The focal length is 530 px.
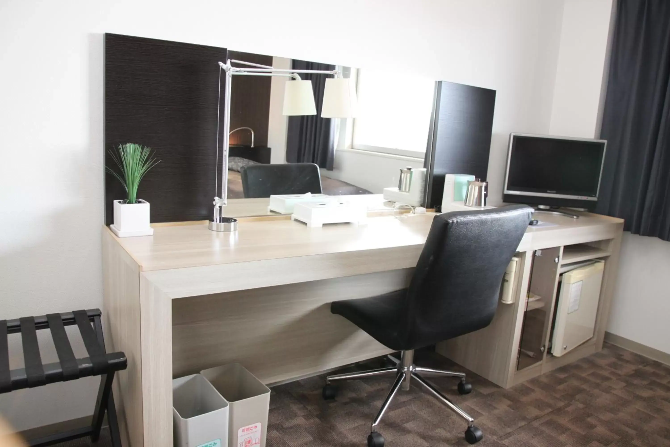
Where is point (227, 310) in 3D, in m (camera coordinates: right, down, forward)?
(-0.43, 0.35, 2.12)

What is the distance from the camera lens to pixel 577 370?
2.76 metres

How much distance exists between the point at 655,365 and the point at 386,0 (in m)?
2.37

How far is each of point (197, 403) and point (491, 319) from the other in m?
1.16

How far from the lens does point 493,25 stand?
2809 millimetres

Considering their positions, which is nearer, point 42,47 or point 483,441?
point 42,47

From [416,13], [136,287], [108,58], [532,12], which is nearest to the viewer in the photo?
[136,287]

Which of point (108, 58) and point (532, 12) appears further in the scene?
point (532, 12)

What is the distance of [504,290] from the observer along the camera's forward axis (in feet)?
7.96

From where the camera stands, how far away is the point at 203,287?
153 centimetres

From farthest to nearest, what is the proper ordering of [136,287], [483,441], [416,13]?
[416,13], [483,441], [136,287]

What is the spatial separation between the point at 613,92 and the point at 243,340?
7.88ft

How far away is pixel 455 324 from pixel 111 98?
1442 mm

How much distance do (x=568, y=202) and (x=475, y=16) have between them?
3.70 ft

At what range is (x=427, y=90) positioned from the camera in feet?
8.60

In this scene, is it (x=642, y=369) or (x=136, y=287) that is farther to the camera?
(x=642, y=369)

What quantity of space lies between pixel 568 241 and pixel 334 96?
1.32 m

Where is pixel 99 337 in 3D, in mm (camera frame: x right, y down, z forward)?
(-740, 359, 1672)

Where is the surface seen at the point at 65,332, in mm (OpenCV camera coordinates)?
(-832, 336, 1646)

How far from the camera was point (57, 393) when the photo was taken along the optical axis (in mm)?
1914

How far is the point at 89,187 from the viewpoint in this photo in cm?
184

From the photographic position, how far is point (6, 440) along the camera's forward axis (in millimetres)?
1803

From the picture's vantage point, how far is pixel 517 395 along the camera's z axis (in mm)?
2447
